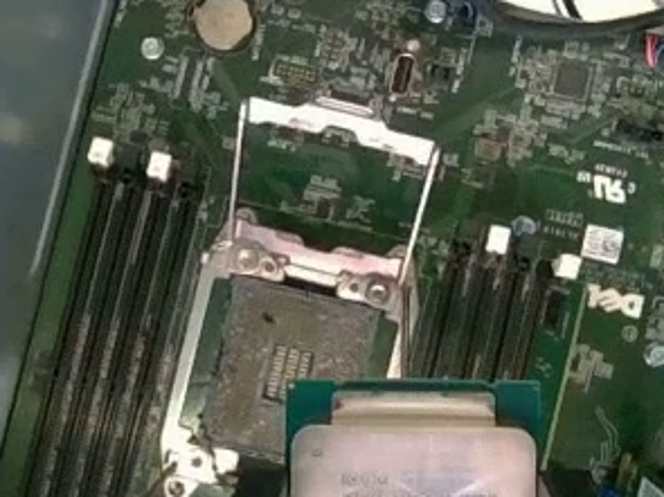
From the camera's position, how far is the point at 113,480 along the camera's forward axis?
0.315 meters

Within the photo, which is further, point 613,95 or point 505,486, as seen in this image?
point 613,95

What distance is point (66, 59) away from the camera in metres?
0.291

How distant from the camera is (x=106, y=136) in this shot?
31.5 cm

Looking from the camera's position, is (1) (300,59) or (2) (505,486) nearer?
(2) (505,486)

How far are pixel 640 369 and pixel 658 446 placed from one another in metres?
0.031

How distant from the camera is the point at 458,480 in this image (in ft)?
0.516

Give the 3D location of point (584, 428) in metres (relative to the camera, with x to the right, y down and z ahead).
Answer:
(0.086, 0.061, 0.309)

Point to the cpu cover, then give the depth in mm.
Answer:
[327, 259], 303 mm

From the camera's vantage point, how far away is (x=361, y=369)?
0.309m

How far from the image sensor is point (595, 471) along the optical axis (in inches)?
12.18

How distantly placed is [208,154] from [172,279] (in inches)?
1.78

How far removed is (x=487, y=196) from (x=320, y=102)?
0.218ft

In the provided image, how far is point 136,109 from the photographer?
314mm

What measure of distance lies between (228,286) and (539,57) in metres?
0.134

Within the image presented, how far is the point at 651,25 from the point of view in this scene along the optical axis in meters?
0.295

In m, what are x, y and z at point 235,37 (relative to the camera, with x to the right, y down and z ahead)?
(-0.034, -0.074, 0.306)

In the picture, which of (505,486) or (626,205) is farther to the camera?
(626,205)
